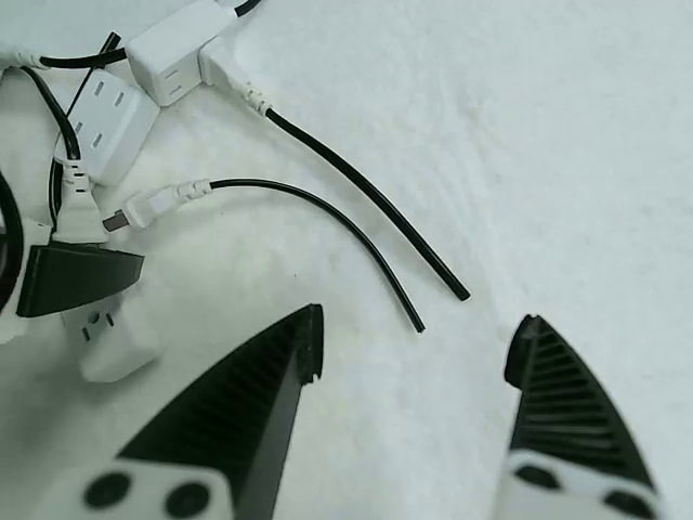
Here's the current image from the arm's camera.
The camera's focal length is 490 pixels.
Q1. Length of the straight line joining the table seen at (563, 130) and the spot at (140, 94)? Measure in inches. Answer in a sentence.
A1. The 3D distance between the table seen at (563, 130) and the spot at (140, 94) comes to 7.8 in.

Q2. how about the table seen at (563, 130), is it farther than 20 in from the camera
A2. Nope

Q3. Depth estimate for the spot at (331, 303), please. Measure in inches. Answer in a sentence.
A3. The camera sees the spot at (331, 303) at a depth of 8.8 in.

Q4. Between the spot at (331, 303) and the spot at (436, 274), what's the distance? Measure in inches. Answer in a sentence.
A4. Measured in 3D, the distance from the spot at (331, 303) to the spot at (436, 274) is 2.0 in.

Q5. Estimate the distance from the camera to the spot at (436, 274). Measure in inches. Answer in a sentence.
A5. From the lens, the spot at (436, 274) is about 8.8 in away.

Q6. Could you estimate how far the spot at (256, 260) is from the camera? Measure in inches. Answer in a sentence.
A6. The depth of the spot at (256, 260) is 9.1 in.

